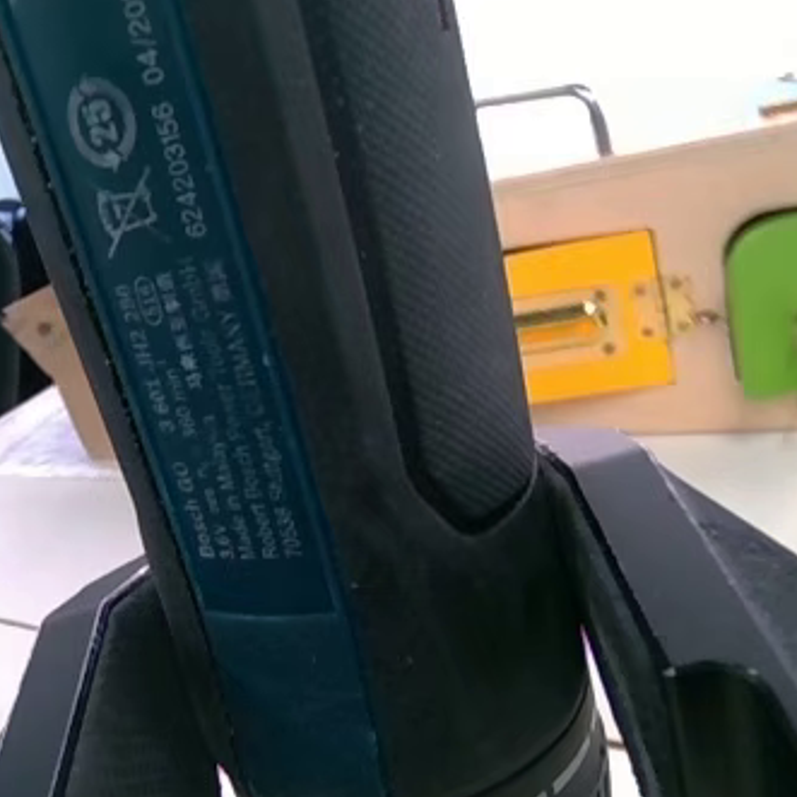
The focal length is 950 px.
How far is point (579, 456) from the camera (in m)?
0.078
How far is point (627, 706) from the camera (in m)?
0.065
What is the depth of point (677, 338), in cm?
38.2
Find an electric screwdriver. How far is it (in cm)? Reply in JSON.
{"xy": [237, 109], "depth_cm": 5.7}
